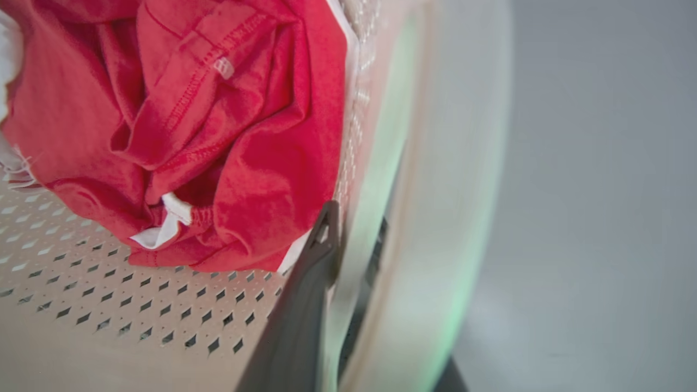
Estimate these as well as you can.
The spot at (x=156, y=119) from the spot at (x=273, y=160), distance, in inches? About 2.8 inches
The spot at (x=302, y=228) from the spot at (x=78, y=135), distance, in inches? About 5.9 inches
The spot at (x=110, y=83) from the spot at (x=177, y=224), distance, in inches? About 3.7 inches
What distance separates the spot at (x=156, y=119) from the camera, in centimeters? About 15.3 centimeters
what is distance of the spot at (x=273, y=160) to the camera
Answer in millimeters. About 156 millimeters
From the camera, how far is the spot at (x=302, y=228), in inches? About 6.4 inches
